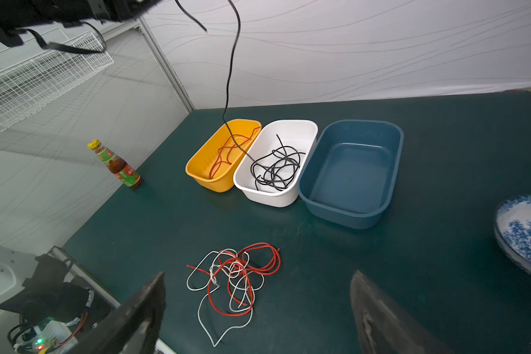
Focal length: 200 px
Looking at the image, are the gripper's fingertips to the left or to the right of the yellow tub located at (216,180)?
right
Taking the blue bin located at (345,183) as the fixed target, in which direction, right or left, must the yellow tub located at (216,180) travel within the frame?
right
